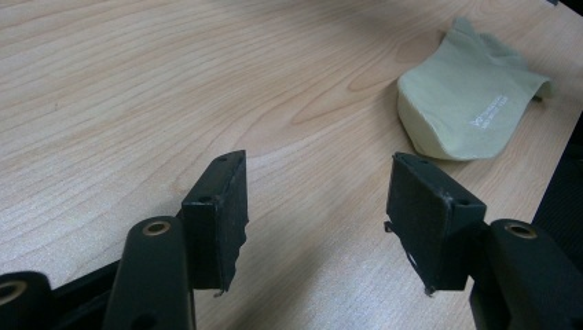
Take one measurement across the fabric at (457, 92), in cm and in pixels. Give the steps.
Actual size ≈ 7.9 cm
Edges: (423, 62), (509, 139)
Apparent size = √((509 − 423)² + (139 − 62)²) = 115 px
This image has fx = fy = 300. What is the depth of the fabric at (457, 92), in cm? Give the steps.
Distance from the camera = focal length × actual size / apparent size = 300 × 7.9 / 115 = 20.6 cm
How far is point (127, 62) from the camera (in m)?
0.15
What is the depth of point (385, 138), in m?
0.17
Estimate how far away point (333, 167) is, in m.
0.15
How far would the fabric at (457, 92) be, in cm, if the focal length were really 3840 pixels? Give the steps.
Distance from the camera = focal length × actual size / apparent size = 3840 × 7.9 / 115 = 263.8 cm
